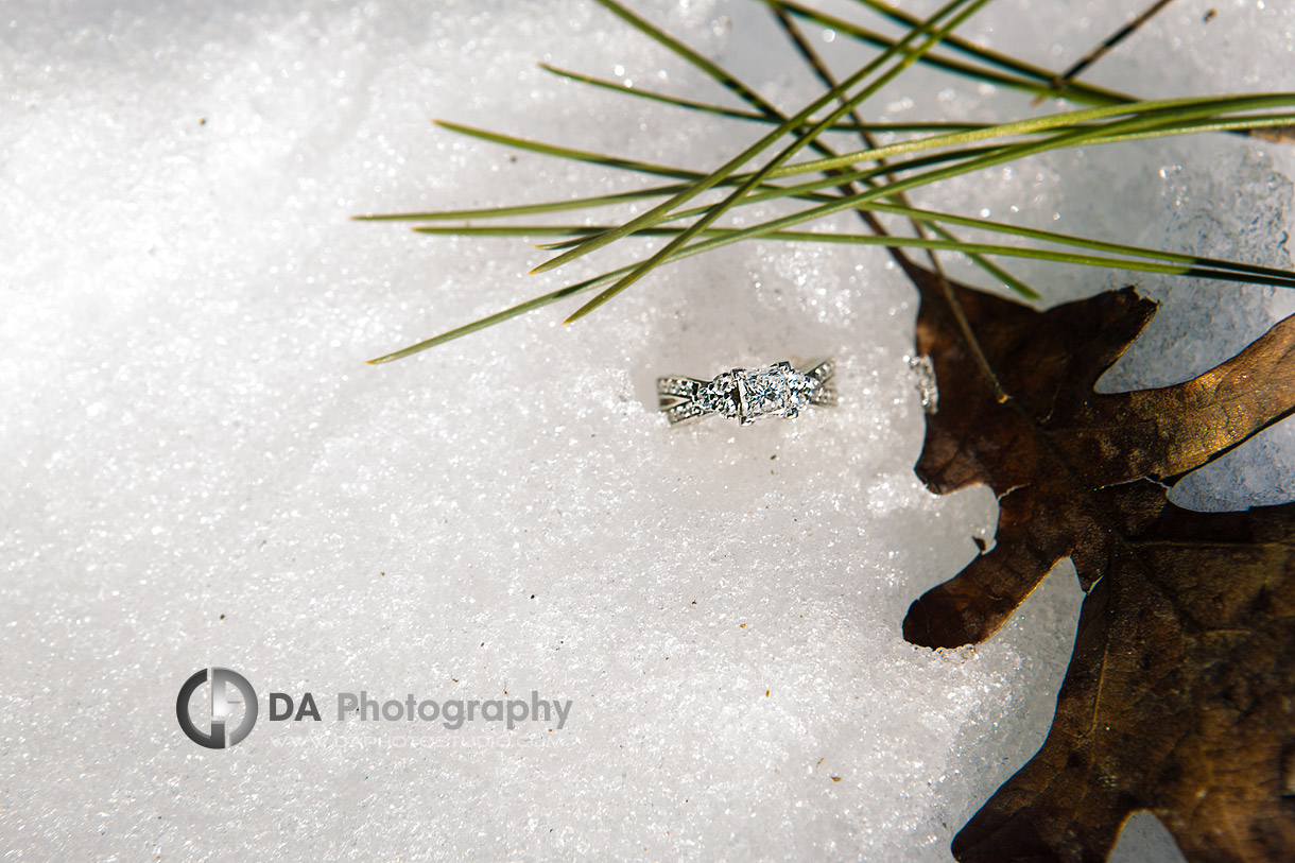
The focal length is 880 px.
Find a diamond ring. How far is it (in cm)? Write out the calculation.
Location: (748, 393)
Endpoints: (660, 402), (831, 385)
Apparent span = √((831 - 660)² + (402 - 385)²) = 172 px
Actual span ≈ 1.9 cm
Distance = focal length · actual span / apparent span = 880 · 1.9 / 172 = 9.7 cm
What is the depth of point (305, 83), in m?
0.110
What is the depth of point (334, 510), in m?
0.102
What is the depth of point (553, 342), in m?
0.105
